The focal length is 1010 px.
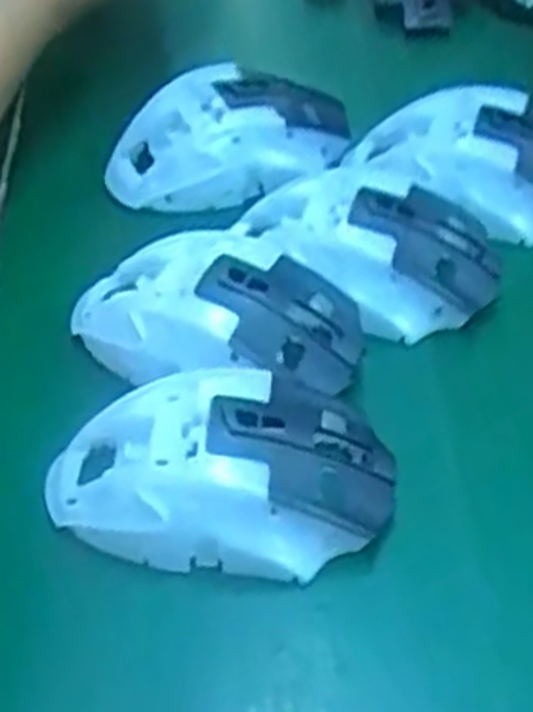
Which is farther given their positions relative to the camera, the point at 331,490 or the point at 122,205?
the point at 122,205

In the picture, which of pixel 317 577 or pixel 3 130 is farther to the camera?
pixel 3 130

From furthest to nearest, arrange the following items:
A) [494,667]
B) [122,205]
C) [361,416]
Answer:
[122,205] > [361,416] > [494,667]

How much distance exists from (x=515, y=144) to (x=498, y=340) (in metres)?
0.101

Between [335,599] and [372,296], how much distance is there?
5.08 inches

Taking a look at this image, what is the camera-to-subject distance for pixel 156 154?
1.544 feet

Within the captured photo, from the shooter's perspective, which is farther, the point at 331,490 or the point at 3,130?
the point at 3,130

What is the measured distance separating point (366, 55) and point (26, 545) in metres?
0.361

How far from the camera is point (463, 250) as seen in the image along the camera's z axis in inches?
16.46

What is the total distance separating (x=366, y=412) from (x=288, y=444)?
1.92 inches

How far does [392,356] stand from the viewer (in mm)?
395

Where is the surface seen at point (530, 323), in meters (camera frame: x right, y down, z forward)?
(0.104, -0.012, 0.406)

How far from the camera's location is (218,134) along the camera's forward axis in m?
0.461

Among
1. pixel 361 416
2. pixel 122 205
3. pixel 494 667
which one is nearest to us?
pixel 494 667

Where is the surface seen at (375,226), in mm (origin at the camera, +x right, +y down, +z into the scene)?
(43, -50, 409)

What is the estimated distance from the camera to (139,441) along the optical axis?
13.28 inches

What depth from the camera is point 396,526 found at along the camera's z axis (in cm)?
33.2

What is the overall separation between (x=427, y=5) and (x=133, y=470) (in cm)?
35.6

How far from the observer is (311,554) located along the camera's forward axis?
325mm

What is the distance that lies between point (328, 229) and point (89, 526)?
6.18 inches

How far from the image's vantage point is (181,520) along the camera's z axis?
320 millimetres

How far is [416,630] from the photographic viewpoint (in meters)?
0.322

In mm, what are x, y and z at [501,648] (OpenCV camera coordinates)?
(75, 93, 316)
